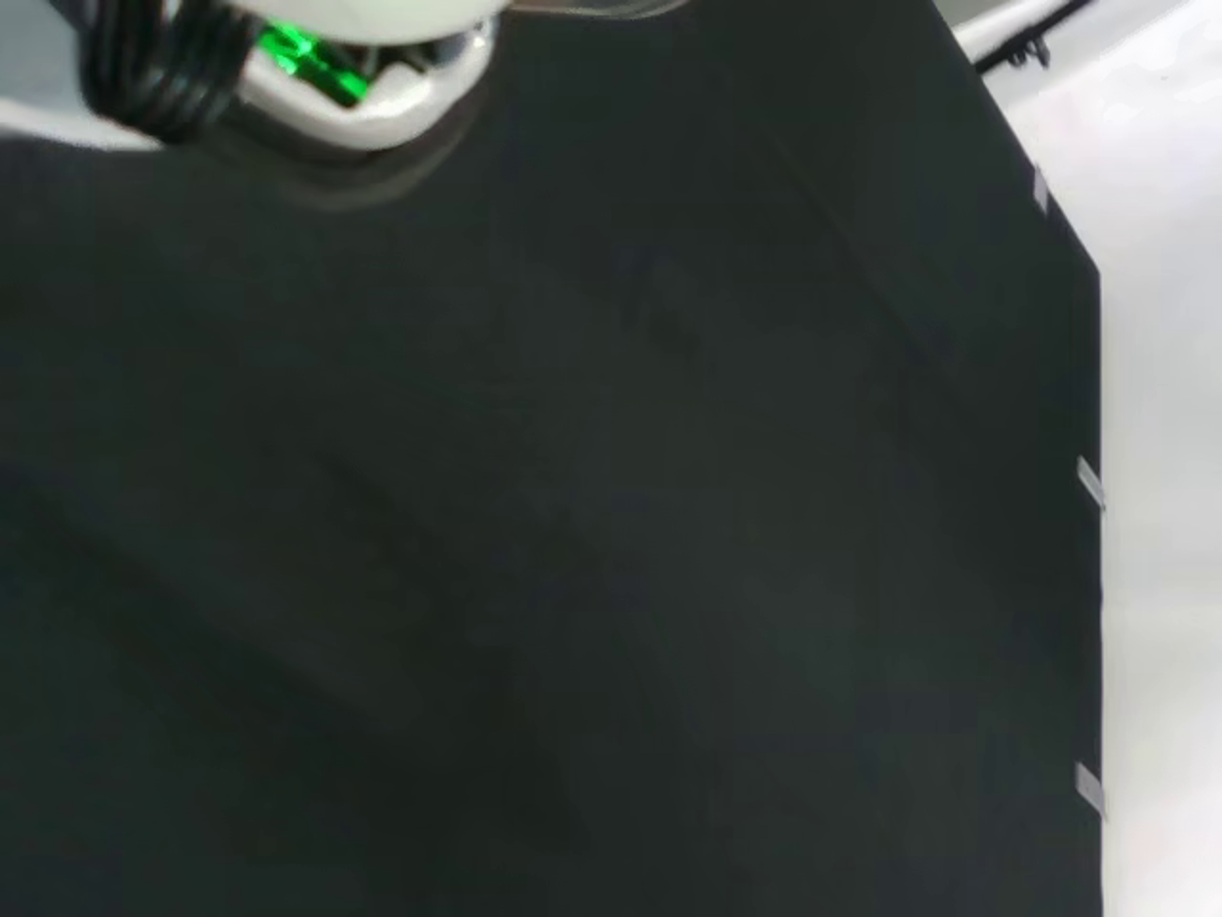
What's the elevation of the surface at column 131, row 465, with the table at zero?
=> Relative to the table, the height of the surface at column 131, row 465 is 0 millimeters.
